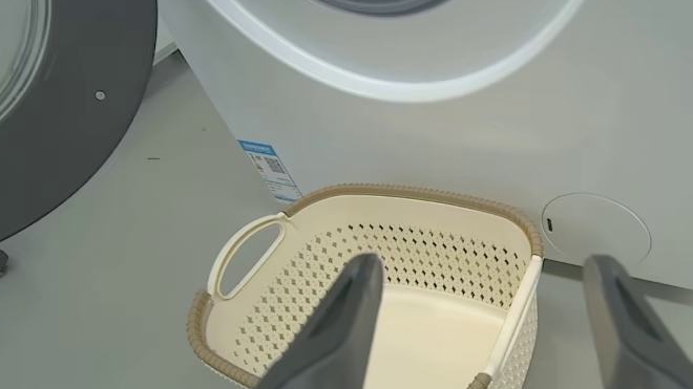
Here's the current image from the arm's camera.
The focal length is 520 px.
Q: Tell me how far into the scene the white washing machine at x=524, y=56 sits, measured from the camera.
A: roughly 0.410 m
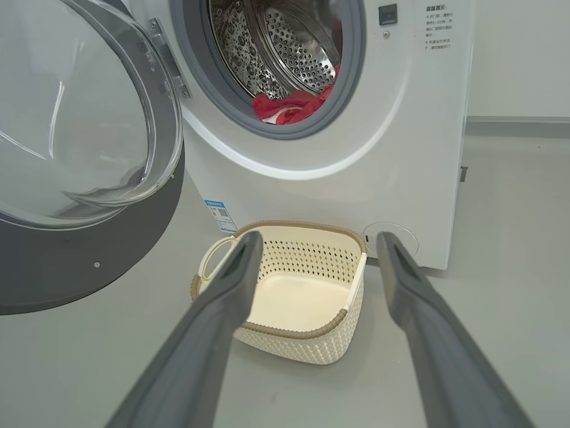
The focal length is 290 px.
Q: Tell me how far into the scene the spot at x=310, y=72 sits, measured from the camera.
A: roughly 0.761 m
